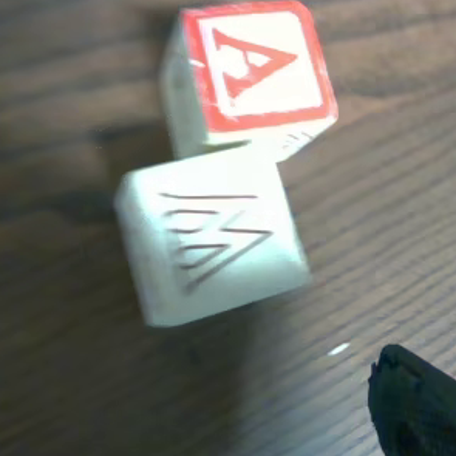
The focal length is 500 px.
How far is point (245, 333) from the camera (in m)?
0.13
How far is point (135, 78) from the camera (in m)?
0.14
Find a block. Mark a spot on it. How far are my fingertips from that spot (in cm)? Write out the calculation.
Where the fingertips would meet: at (176, 371), depth ≈ 9.5 cm
Block: at (210, 237), depth ≈ 9.7 cm
Ahead = object depth - fingertip depth = 9.7 - 9.5 = 0.2 cm
Right of the fingertips ≈ 0.7 cm
Down from the fingertips ≈ -2.5 cm
Total distance = √(ahead² + right² + down²) = √(0.2² + 0.7² + (-2.5)²) = 2.6 cm
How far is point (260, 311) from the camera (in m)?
0.13
